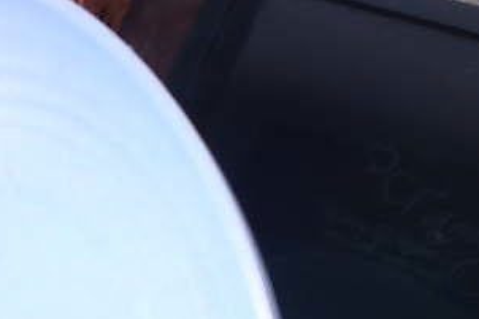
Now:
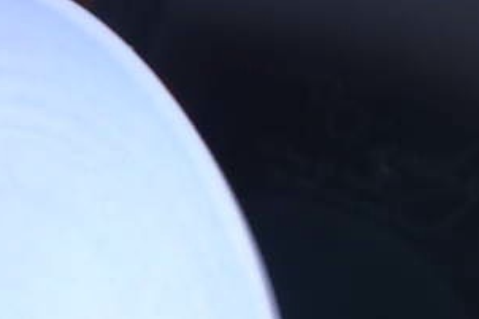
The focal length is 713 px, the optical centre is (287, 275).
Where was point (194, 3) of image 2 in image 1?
[259, 75]
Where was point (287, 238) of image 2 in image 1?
[341, 298]
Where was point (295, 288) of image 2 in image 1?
out of view
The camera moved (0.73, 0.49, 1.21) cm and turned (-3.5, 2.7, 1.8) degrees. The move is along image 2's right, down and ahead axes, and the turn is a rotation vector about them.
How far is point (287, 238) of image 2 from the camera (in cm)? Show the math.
Match in image 1: (341, 298)
Lens distortion: small
Without the rotation = (341, 298) rotated by (3.5, -2.7, -1.8) degrees = (307, 253)
Parallax in x = 307 - 287 = 20 px
Pixels from centre = 307 - 287 = 20 px
Depth = (focal length · move right - pixels from centre · move ahead) / parallax = (713 · 0.73 - 20 · 1.21) / 20 = (520.49 - 24.2) / 20 = 496.29 / 20 = 24.8 cm
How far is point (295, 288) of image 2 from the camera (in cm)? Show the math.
Match in image 1: out of view, so can't triangulate
Estimated depth ≈ 24.6 cm
